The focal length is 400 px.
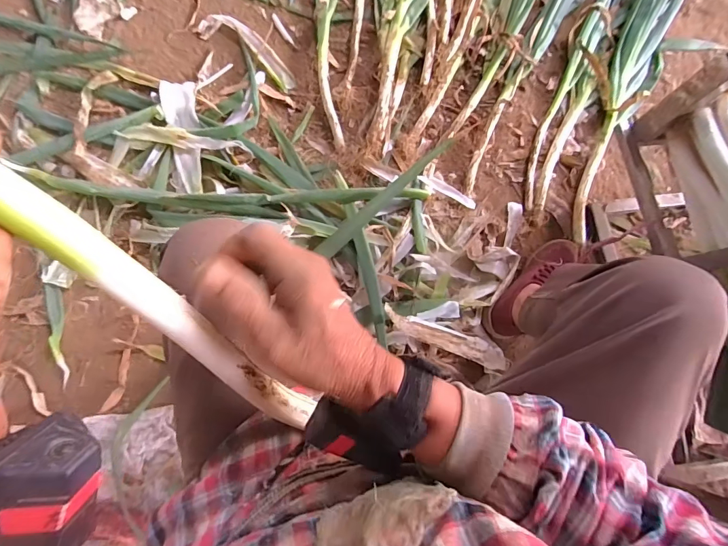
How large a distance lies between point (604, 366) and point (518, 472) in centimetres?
20.1

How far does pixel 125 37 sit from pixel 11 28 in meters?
0.23

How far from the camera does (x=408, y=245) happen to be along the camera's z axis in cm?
76.5

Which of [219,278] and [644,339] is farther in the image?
[644,339]

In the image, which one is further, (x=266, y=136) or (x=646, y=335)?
(x=266, y=136)

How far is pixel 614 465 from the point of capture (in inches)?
9.93

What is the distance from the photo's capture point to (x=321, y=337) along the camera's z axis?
0.789 ft

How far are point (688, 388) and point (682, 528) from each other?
0.631 ft

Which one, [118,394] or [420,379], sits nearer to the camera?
[420,379]

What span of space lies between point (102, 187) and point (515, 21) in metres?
0.91

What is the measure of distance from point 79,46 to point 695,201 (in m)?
1.19

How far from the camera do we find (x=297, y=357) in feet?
0.78

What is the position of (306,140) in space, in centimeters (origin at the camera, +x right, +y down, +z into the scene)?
(-11.8, -27.6, 81.2)

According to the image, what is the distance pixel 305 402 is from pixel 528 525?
181 millimetres

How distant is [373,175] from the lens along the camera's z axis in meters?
0.80

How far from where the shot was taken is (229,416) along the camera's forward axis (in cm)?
35.0

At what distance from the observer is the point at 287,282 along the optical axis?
235 millimetres

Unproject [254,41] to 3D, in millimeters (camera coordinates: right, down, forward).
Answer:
(-237, -506, 838)

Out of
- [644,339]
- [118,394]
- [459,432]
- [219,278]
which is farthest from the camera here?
[118,394]

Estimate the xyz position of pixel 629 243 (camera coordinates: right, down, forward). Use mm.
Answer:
(530, -62, 794)

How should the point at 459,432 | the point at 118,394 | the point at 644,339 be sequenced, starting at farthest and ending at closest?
the point at 118,394 → the point at 644,339 → the point at 459,432

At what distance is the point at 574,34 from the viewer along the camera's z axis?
85.2cm

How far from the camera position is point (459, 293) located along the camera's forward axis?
2.523ft
